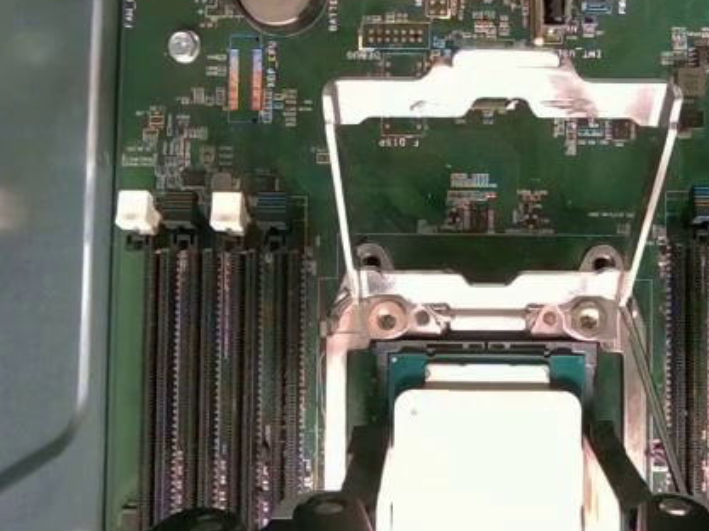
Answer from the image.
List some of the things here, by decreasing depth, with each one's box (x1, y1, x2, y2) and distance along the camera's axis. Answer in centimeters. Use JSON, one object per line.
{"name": "black memory slot", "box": [665, 243, 694, 488], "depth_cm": 16.0}
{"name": "black memory slot", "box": [270, 248, 308, 507], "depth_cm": 16.0}
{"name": "black memory slot", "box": [238, 248, 264, 529], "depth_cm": 15.8}
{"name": "metal CPU socket bracket", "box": [323, 49, 682, 488], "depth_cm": 15.7}
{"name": "black memory slot", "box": [151, 248, 175, 524], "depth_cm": 15.7}

